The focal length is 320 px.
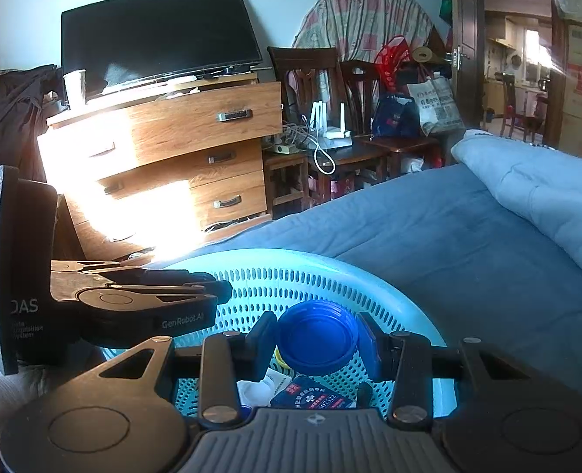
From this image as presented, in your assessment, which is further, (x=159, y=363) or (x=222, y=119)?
(x=222, y=119)

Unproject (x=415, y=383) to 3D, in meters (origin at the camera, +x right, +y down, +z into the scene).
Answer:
(0.028, 0.034, 0.065)

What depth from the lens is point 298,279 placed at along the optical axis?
402 mm

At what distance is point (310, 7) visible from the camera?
58.58 inches

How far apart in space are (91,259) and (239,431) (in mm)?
1276

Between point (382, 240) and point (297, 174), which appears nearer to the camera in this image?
point (382, 240)

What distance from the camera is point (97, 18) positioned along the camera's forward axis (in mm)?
991

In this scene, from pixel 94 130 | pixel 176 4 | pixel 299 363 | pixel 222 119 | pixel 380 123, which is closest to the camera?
pixel 299 363

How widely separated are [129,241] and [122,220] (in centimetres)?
9.5

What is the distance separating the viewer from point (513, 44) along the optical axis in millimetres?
1804

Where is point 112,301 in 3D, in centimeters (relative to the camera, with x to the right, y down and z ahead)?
(-9.6, 3.4, 15.1)

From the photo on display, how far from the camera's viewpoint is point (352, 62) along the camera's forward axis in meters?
1.721

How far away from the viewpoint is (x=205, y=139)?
978mm

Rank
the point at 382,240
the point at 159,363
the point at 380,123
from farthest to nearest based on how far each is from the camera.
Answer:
1. the point at 380,123
2. the point at 382,240
3. the point at 159,363

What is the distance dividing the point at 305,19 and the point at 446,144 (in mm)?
1170

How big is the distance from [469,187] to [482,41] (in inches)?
73.66

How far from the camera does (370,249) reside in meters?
0.622

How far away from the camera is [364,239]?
0.657 metres

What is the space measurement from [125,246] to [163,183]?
0.952 feet

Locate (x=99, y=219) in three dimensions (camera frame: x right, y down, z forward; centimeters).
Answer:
(-70.6, -6.6, 103.9)

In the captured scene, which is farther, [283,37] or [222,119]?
[283,37]

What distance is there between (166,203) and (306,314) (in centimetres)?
115.4

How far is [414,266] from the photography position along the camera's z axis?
1.855 feet
